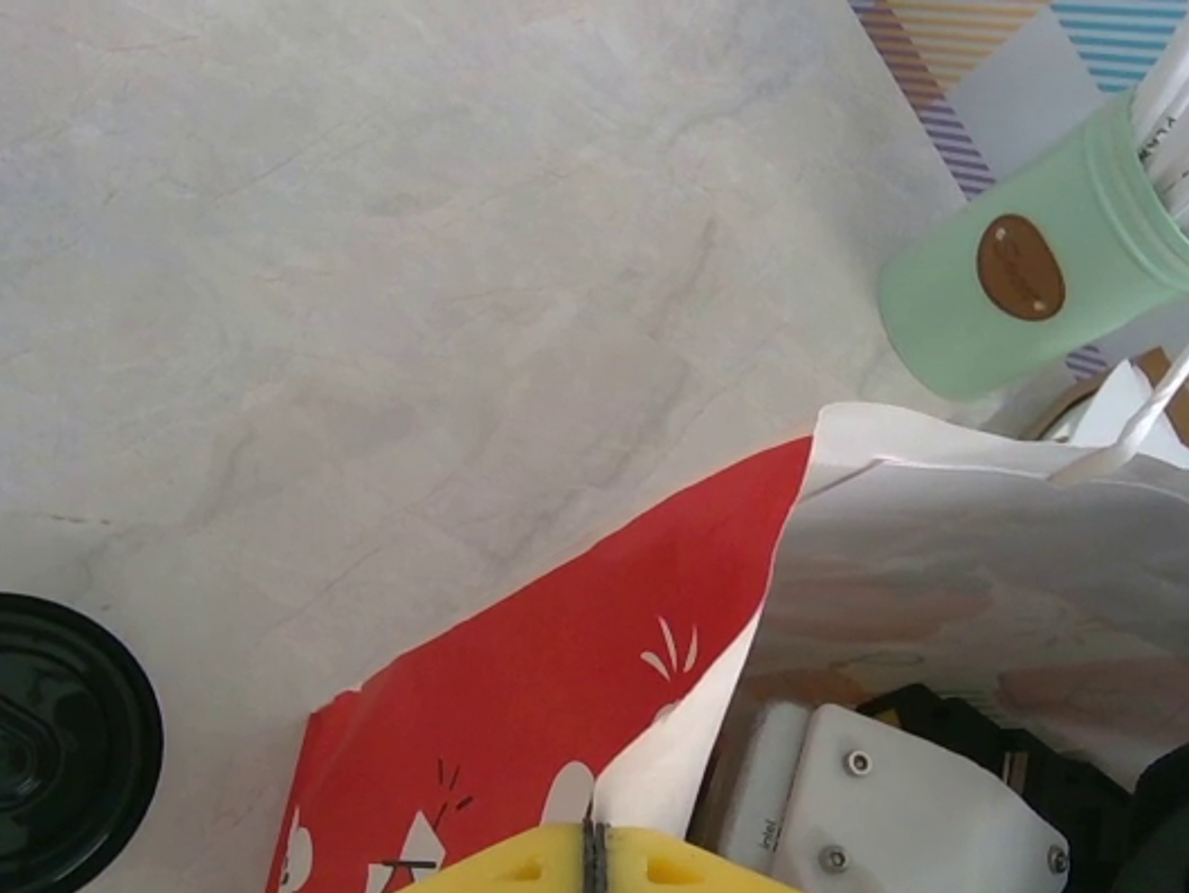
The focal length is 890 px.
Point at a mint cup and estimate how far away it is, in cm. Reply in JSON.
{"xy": [1070, 248], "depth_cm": 43.4}
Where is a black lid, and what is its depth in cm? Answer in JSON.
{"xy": [23, 714], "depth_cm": 25.7}
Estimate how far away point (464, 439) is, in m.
0.373
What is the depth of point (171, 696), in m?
0.294
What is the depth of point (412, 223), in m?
0.390
